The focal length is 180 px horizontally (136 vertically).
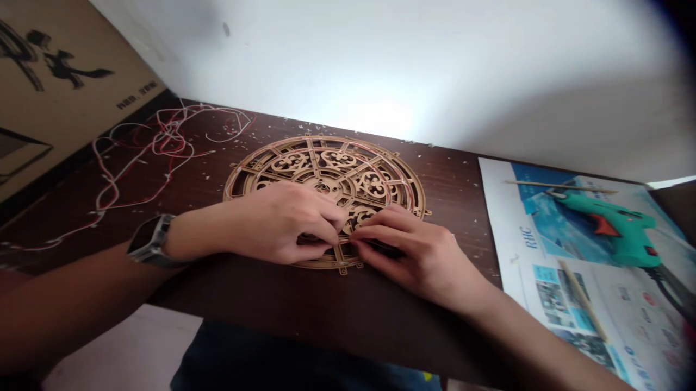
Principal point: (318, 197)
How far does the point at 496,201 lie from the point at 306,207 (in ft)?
1.033

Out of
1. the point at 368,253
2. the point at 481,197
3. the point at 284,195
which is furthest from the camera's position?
the point at 481,197

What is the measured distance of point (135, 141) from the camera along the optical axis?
278 millimetres

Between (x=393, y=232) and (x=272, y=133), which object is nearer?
(x=393, y=232)

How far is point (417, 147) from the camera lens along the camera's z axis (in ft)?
1.037

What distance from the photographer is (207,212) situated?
15.5 cm

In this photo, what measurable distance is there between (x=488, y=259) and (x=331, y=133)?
34.0cm

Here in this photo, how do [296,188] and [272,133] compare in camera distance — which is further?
[272,133]

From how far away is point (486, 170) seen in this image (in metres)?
0.299

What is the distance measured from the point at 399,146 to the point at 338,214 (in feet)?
0.780

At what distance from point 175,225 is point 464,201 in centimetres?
36.6

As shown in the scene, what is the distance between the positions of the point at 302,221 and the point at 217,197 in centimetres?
17.5

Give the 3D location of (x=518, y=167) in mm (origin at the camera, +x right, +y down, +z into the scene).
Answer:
(356, -72, 312)

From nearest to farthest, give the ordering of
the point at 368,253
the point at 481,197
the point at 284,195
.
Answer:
the point at 284,195 < the point at 368,253 < the point at 481,197

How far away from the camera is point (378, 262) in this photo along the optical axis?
17.6 centimetres

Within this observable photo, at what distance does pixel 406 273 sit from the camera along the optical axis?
0.164 metres

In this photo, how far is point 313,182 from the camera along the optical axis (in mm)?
253

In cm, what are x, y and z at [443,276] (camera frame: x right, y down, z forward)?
(10.1, 8.4, 14.1)

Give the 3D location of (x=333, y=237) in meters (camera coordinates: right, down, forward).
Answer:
(0.015, 0.050, 0.168)

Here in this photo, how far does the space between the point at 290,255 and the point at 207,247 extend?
0.069 m

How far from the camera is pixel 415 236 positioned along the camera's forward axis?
0.499 feet

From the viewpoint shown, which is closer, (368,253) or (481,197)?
(368,253)

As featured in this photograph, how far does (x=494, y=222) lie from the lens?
25.4cm
